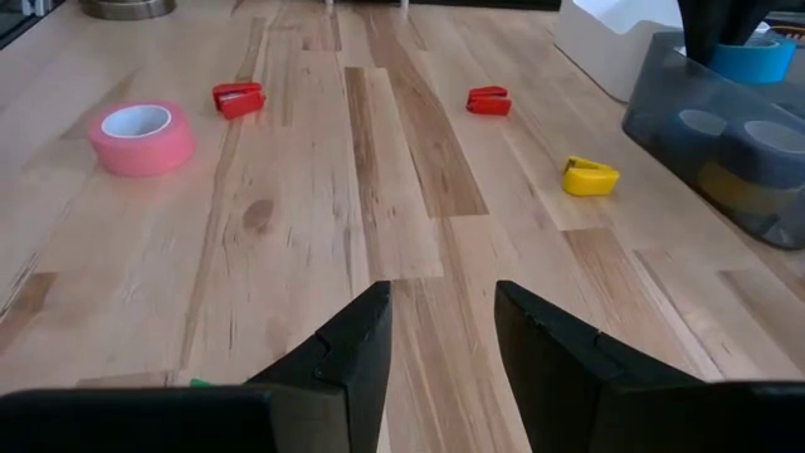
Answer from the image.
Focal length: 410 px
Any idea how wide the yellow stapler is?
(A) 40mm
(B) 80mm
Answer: A
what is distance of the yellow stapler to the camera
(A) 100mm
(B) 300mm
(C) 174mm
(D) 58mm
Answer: B
